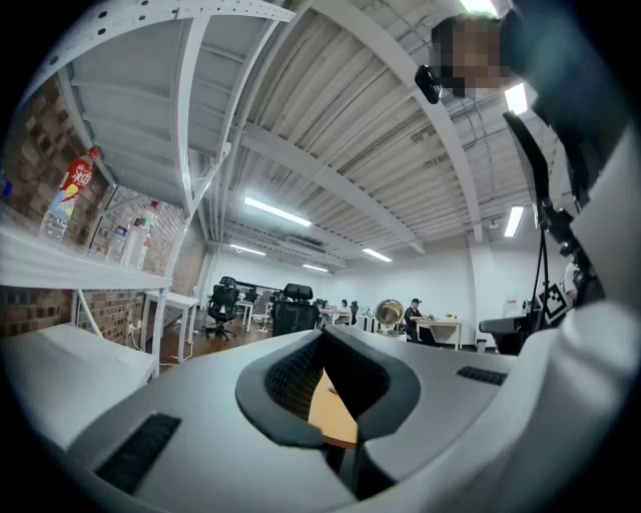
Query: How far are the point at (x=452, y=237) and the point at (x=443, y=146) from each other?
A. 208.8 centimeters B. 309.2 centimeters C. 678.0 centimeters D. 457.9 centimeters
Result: B.
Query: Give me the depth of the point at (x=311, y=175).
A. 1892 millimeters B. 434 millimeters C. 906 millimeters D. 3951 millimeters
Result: A.
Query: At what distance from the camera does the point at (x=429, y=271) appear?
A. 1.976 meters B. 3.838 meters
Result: B.
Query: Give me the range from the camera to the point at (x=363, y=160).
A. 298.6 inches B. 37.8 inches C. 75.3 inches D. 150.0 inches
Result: C.
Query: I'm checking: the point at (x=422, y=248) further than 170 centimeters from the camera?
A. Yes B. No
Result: A.
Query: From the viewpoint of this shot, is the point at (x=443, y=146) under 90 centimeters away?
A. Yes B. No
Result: B.
